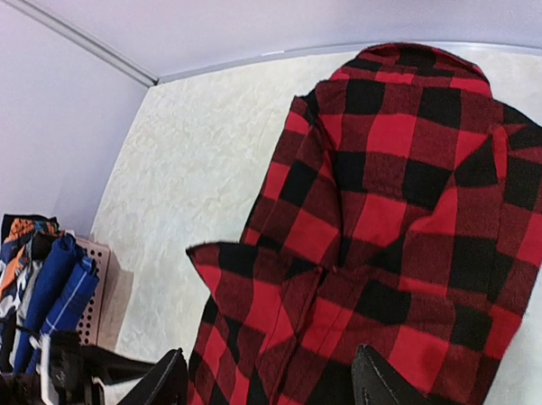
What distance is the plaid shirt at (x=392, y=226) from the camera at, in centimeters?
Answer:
23.2 centimeters.
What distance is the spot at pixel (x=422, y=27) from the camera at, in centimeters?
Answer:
26.8 centimeters.
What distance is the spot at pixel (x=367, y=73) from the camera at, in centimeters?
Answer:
27.9 centimeters.
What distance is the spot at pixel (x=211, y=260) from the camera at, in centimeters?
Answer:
26.1 centimeters.
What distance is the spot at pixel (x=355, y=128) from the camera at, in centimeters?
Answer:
27.3 centimeters.
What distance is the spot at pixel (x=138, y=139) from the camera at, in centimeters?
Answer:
59.1 centimeters.
